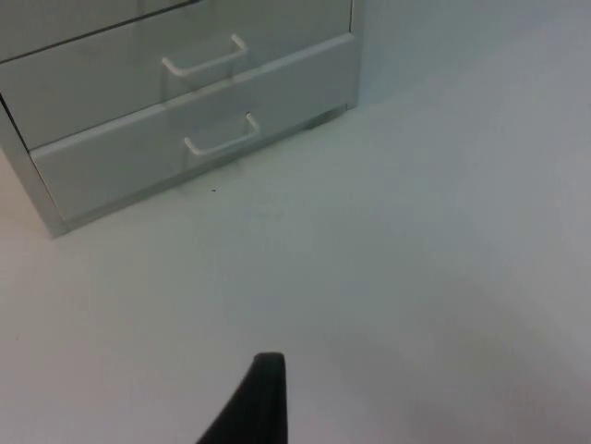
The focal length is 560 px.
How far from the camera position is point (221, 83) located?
0.505 metres

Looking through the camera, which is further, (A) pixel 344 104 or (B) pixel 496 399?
(A) pixel 344 104

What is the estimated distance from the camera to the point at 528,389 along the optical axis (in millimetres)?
415

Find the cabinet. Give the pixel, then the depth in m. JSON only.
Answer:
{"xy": [56, 217], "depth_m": 0.505}

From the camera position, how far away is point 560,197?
0.538 m

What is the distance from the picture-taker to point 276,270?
489 millimetres

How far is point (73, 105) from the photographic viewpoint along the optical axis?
44.4 cm

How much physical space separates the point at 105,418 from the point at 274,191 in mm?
252

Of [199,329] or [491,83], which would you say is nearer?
[199,329]

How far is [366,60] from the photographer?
69.4 centimetres

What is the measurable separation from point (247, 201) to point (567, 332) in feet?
0.976

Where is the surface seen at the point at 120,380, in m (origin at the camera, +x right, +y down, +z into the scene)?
(-0.133, 0.111, 0.426)

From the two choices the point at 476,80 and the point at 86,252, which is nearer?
the point at 86,252

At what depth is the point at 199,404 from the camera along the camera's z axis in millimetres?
412

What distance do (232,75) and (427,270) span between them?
24.3 centimetres

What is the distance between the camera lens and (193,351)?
440 mm

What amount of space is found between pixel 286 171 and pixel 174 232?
129 mm

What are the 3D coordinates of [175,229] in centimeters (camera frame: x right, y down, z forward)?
(-11.4, -0.2, 52.2)
